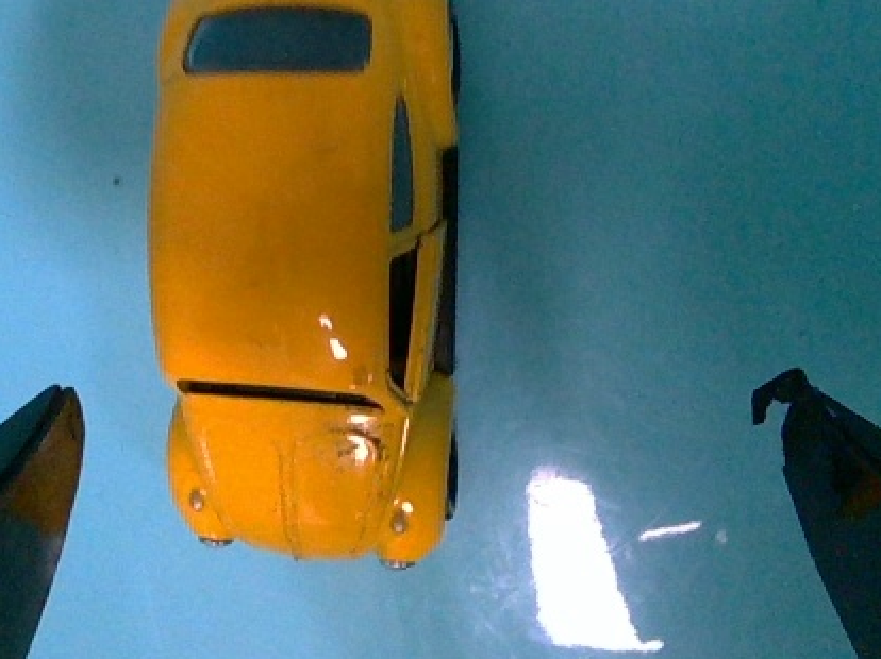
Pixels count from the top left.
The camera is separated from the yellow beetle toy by 0.111 meters.
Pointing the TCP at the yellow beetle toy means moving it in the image up.
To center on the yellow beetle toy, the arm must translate left.
